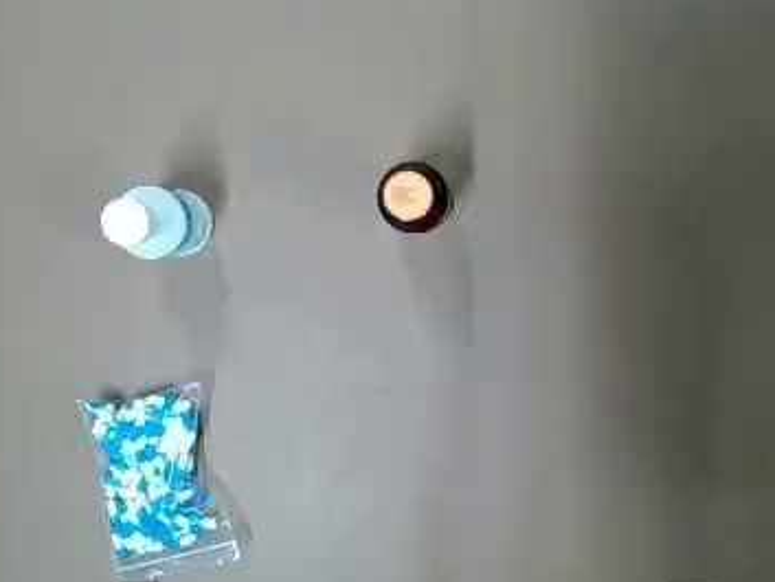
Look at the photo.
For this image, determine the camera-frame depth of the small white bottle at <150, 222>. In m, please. about 0.516 metres
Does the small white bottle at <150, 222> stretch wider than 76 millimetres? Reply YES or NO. NO
